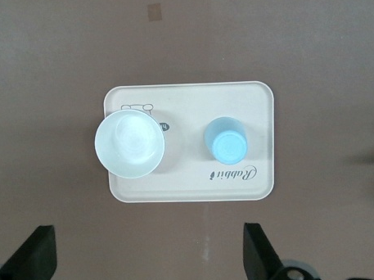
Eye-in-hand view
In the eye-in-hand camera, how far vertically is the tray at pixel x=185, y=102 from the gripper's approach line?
Up: 4.0 cm.
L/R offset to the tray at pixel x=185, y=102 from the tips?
Right: 3.5 cm.
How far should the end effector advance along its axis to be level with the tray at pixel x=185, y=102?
Around 41.7 cm.
